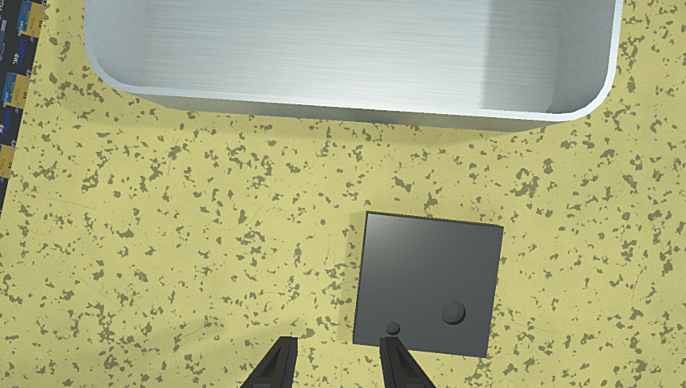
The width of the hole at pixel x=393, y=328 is 0.6 cm.
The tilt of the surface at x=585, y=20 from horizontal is 90 deg.
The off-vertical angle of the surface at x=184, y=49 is 90 deg.
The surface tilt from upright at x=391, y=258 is 90 deg.
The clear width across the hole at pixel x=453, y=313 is 1.1 cm.
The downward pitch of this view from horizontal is 86 deg.
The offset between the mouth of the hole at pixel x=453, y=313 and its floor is 0.3 cm.
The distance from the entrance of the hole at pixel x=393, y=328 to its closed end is 0.3 cm.
